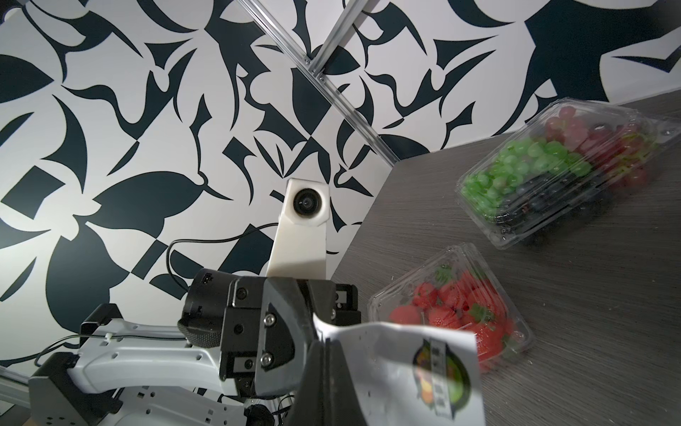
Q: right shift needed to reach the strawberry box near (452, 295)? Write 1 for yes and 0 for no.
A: 1
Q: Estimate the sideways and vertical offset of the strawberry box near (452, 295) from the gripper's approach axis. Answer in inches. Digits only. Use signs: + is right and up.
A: [7.0, -6.3]
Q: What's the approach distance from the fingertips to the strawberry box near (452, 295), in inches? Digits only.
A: 7.8
